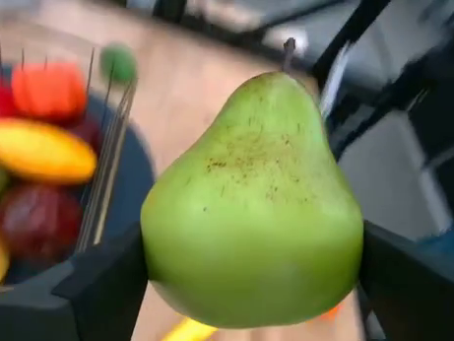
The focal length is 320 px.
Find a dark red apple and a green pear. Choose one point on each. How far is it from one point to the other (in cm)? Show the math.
Dark red apple: pixel (37, 217), depth ≈ 29.8 cm
Green pear: pixel (252, 218), depth ≈ 8.2 cm
Difference across the image ≈ 18.2 cm
Depth difference = 29.8 - 8.2 = 21.6 cm
Distance = √(difference across the image² + depth difference²) = √(18.2² + 21.6²) = 28.2 cm
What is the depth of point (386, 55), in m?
2.924
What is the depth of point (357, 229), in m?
0.092
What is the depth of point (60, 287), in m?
0.063
